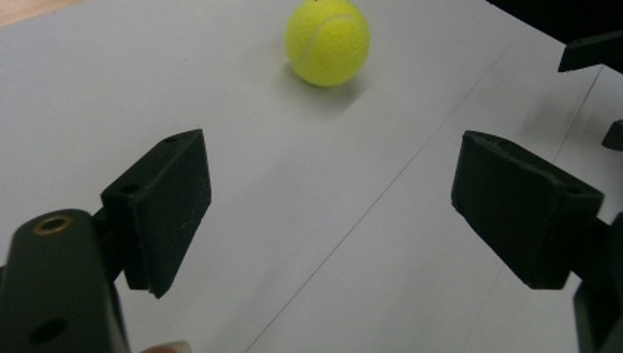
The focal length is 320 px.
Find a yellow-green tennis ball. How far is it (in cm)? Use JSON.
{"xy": [328, 33], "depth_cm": 22.2}
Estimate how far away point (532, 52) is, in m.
0.362
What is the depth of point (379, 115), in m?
0.266
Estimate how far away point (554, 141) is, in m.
0.290
